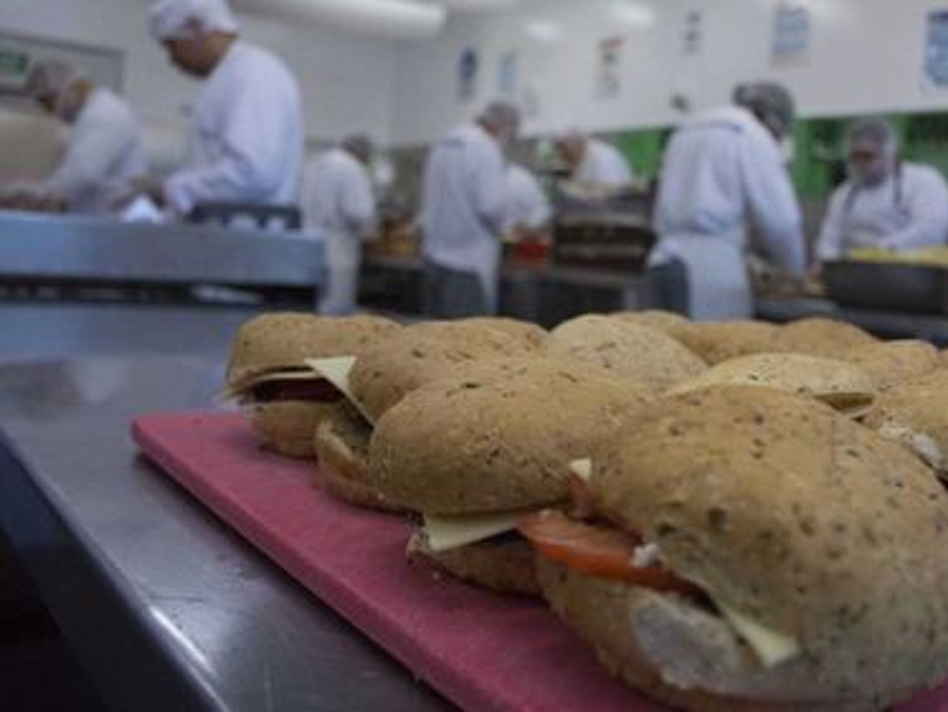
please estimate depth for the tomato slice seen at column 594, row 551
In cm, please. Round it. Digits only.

40

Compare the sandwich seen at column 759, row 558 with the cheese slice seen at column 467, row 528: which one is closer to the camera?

sandwich

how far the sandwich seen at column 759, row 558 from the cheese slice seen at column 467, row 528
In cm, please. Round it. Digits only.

13

